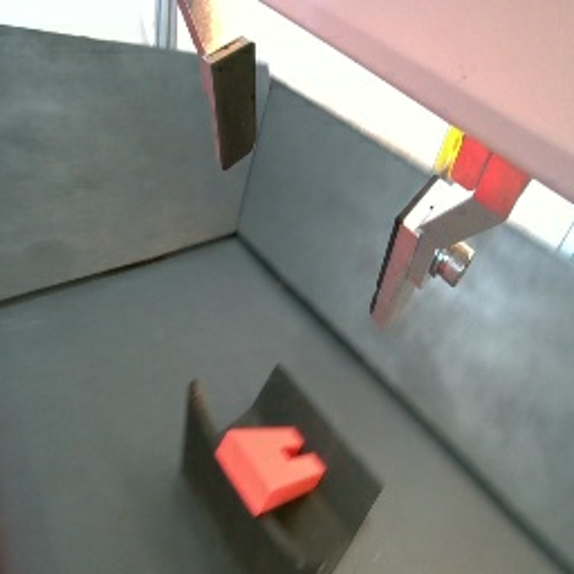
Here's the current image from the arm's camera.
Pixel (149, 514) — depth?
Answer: 25.3 centimetres
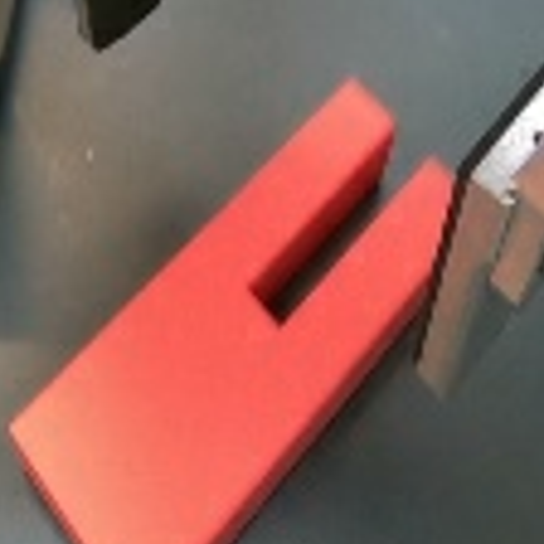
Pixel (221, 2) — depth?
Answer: 21.5 centimetres
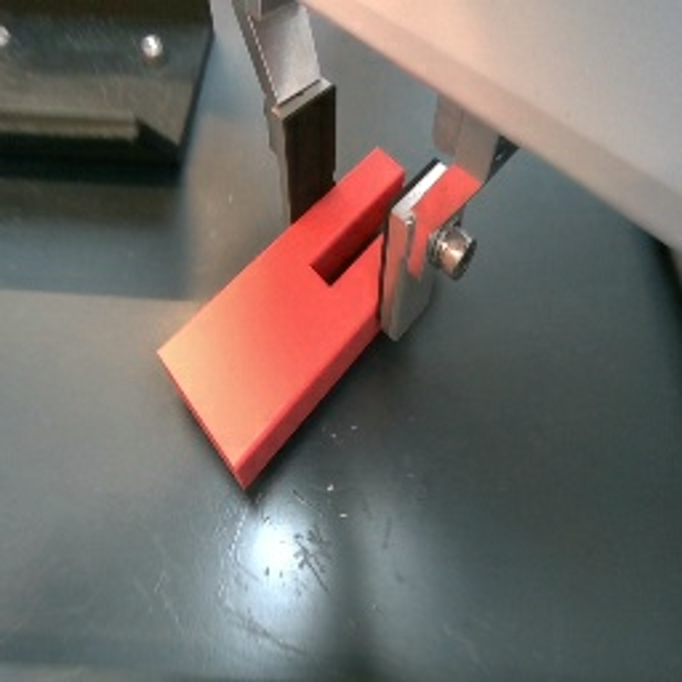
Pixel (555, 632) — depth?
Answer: 11.8 centimetres
